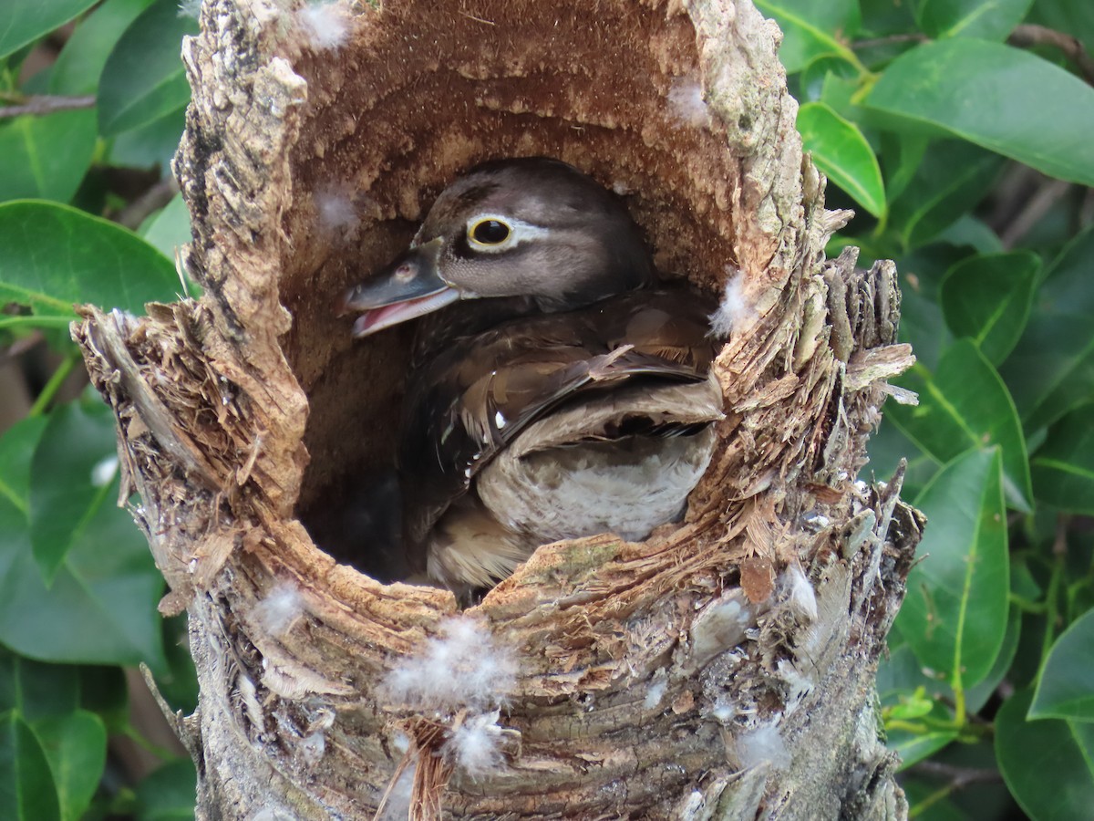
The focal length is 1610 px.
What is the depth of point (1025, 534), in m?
0.654
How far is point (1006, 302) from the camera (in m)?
0.603
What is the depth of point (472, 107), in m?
0.560
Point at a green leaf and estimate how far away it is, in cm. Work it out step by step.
Position in the image: (959, 570)
Endpoints: (951, 678), (970, 450)
Apparent span = sqrt((970 - 951)^2 + (678 - 450)^2) = 229 px
True span: about 8.0 cm
Depth = focal length * true span / apparent span = 1610 * 8.0 / 229 = 56.2 cm
